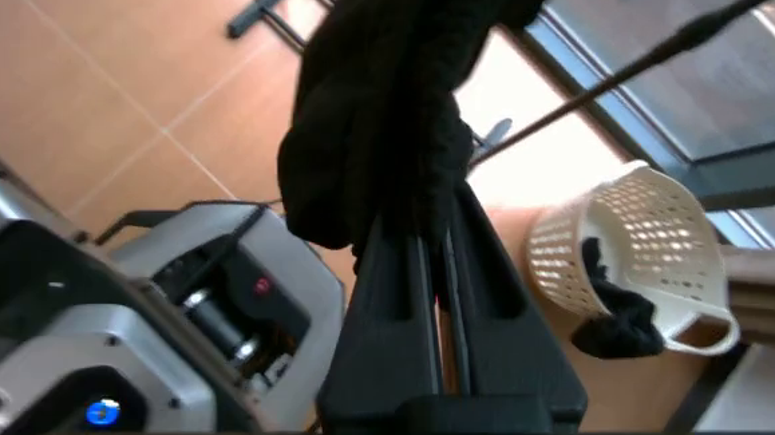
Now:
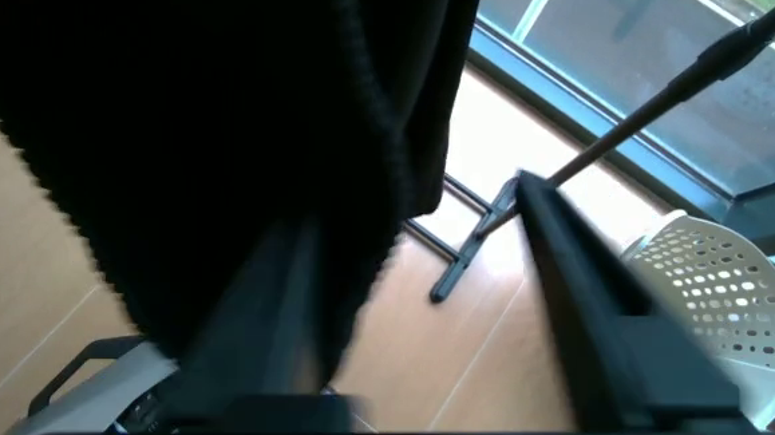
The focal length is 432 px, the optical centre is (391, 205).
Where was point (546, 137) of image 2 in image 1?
[538, 82]
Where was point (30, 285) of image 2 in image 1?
[56, 158]
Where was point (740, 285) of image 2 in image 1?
[677, 232]
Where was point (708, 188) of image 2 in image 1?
[672, 150]
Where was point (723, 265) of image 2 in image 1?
[668, 214]
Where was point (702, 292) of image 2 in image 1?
[646, 235]
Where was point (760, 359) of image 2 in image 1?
[679, 290]
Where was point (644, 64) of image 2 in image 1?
[641, 29]
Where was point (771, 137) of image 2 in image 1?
[732, 111]
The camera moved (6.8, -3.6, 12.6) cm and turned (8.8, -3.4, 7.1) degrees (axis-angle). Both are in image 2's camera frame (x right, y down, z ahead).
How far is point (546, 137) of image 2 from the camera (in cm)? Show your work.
Same point in image 1: (538, 82)
Lens distortion: small
Corrected for the turn = (538, 82) rotated by (-8.8, 3.4, -7.1) degrees = (549, 131)
Parallax in y = 131 - 137 = -6 px, too small to triangulate
Depth by eye ~ 126.1 cm
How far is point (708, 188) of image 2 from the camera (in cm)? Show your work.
Same point in image 1: (672, 150)
Lens distortion: small
Corrected for the turn = (672, 150) rotated by (-8.8, 3.4, -7.1) degrees = (700, 179)
Parallax in y = 179 - 188 = -9 px, too small to triangulate
Depth by eye ~ 120.9 cm
